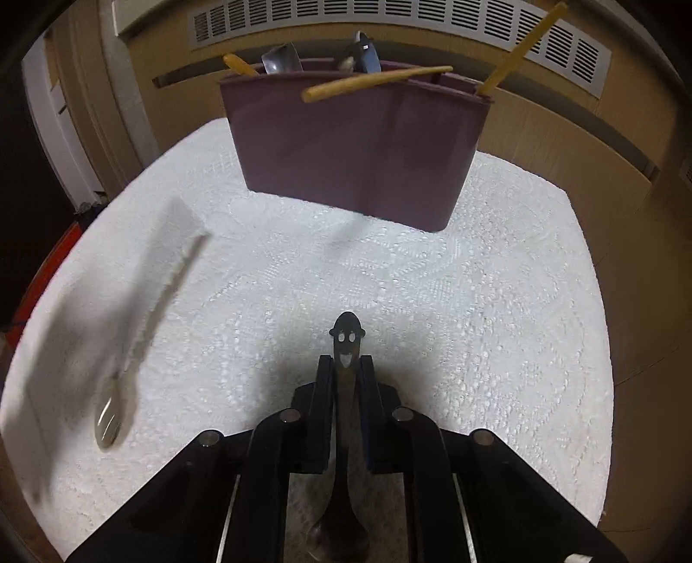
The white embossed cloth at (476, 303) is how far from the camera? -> 15.0 centimetres
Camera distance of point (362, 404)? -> 9.4 centimetres
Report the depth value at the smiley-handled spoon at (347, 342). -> 13.7 centimetres
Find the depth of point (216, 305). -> 14.9 centimetres
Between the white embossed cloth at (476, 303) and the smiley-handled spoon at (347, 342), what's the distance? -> 8.3 centimetres
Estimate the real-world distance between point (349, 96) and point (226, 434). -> 19.0 centimetres
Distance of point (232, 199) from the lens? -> 20.6 centimetres
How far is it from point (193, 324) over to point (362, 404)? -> 11.2 centimetres
